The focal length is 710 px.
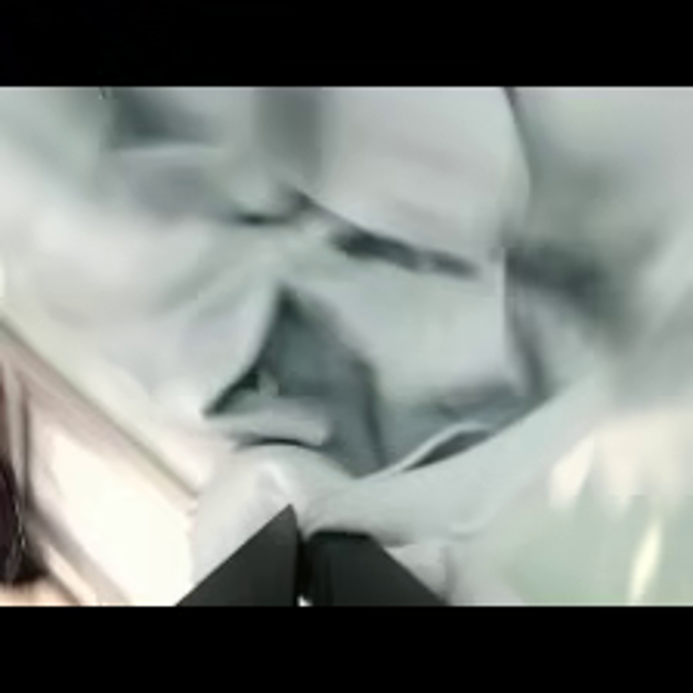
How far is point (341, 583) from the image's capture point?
0.472 feet

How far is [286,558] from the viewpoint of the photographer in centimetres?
15.3

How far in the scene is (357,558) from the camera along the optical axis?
153mm

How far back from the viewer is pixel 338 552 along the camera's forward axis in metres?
0.158
